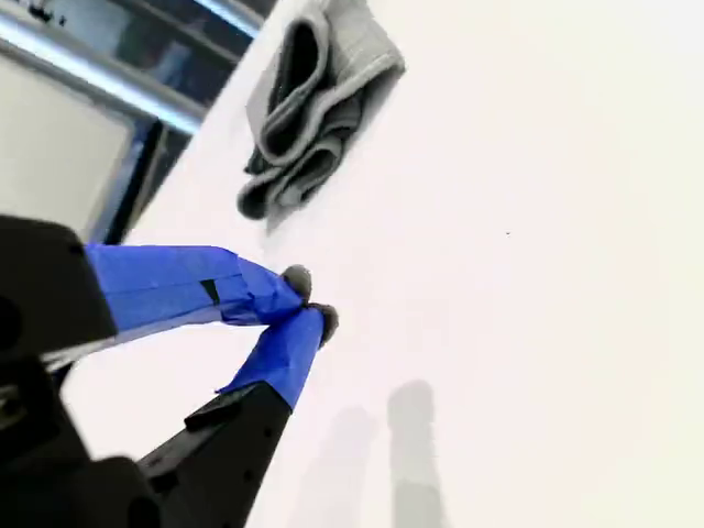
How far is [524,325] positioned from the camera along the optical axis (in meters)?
0.132

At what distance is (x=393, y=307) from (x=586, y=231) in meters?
0.071

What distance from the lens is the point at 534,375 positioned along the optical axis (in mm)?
126

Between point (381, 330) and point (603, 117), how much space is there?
9.6 cm

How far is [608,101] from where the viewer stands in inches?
5.42

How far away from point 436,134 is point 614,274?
98 mm

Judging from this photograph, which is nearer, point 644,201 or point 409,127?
point 644,201

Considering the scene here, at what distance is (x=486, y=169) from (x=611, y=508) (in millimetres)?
103

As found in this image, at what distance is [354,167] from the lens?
23.8cm

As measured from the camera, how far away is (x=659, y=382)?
0.104 m

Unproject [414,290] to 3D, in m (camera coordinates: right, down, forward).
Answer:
(0.020, 0.009, 0.170)

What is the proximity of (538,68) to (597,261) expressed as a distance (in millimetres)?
76

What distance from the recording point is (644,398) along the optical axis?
10.5 cm

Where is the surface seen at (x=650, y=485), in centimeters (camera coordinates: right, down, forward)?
(5.8, 4.4, 9.8)

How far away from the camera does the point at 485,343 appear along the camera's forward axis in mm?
140

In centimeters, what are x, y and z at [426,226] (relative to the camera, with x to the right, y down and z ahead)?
(2.5, -1.3, 17.8)

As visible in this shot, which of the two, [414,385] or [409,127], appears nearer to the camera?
[414,385]

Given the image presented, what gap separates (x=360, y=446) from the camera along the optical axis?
164mm

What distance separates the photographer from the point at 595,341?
0.383 ft

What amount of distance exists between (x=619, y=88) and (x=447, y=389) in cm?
9.7
